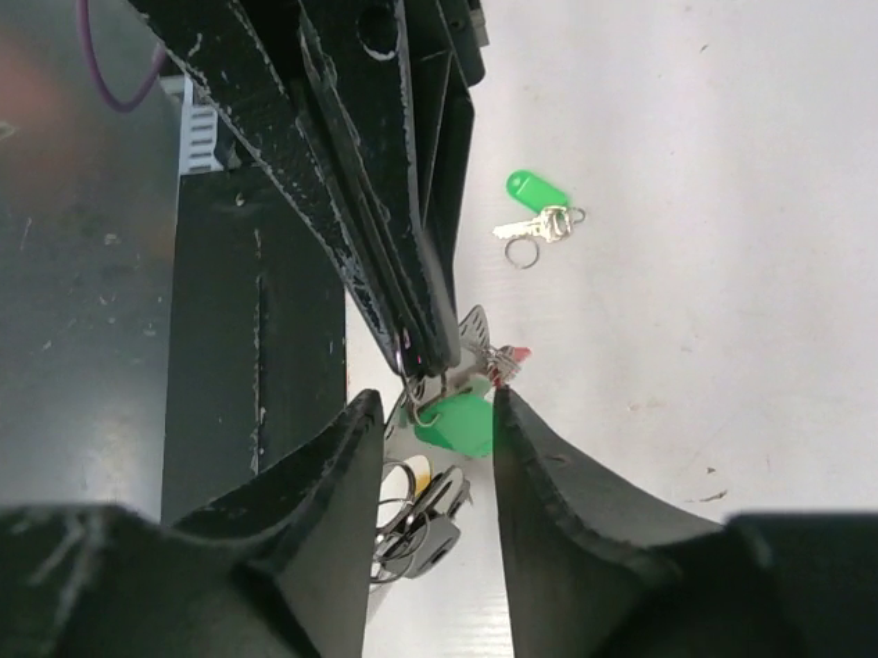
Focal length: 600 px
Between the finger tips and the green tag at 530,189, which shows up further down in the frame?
The finger tips.
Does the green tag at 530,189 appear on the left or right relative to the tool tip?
Right.
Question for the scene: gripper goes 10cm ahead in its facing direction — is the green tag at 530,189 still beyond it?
Yes.
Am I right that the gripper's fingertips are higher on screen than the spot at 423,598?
Yes.
